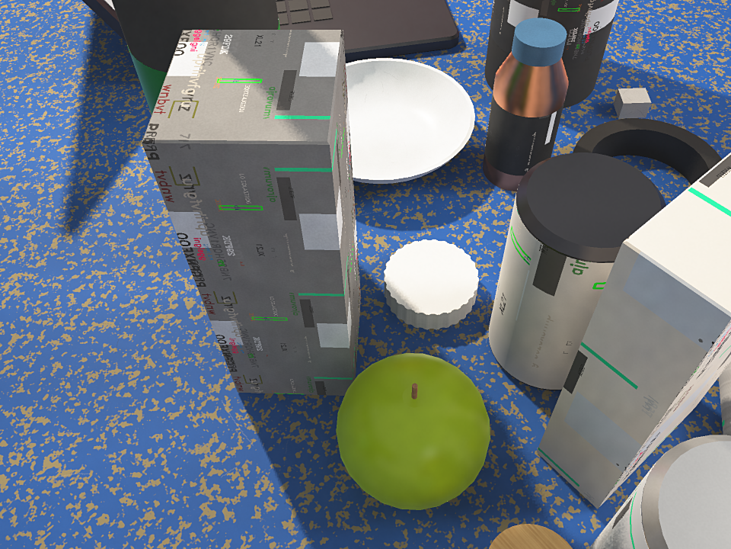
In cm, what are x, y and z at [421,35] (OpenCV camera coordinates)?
(4.6, -19.8, 57.0)

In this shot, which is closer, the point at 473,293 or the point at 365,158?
the point at 473,293

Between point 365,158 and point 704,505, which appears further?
point 365,158

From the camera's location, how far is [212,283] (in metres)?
0.30

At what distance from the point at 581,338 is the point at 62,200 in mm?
362

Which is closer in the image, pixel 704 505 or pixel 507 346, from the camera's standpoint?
pixel 704 505

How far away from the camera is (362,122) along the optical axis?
0.52 m

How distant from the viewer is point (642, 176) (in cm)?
31.1

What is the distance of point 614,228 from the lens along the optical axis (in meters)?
0.29

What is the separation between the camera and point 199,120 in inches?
9.64

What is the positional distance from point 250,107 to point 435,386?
0.484ft

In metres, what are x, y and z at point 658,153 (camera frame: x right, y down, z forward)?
(0.207, -0.085, 0.485)

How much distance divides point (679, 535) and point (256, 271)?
7.31 inches

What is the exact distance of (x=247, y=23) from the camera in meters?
0.32

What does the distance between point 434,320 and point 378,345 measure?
1.43 inches

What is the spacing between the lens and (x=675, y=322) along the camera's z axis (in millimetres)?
226

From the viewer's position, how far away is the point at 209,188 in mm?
256
